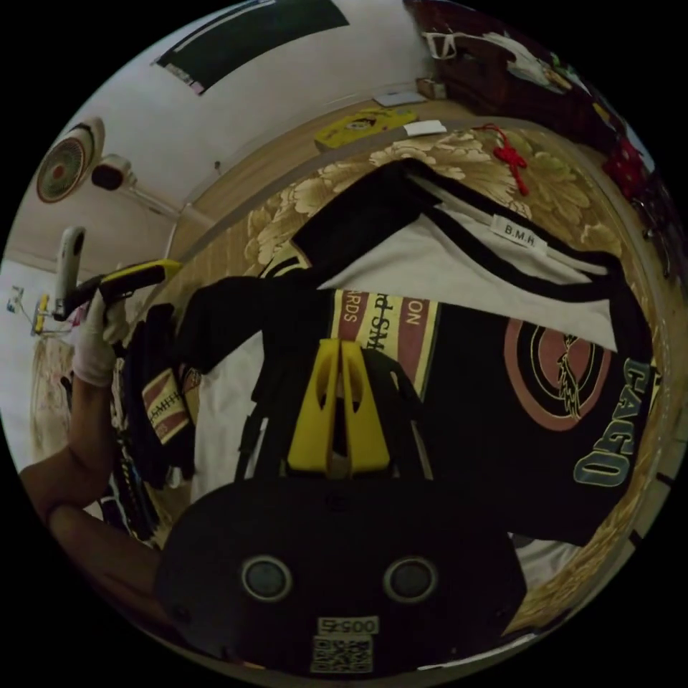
range to the spot at pixel (178, 279) (inches) ... 14
d(the spot at pixel (178, 279), the spot at pixel (466, 411)) (inches) ... 22
depth reading for the spot at pixel (503, 358) (inches) ... 6
depth to the spot at pixel (374, 230) (inches) ... 7
farther object (the spot at pixel (231, 441) | the spot at pixel (491, 271)) ... spot at pixel (231, 441)
the spot at pixel (436, 265) depth estimate (inches) ... 7
depth of the spot at pixel (466, 411) (inches) ... 6
the spot at pixel (374, 230)–the spot at pixel (503, 358) distance (inches) ... 7
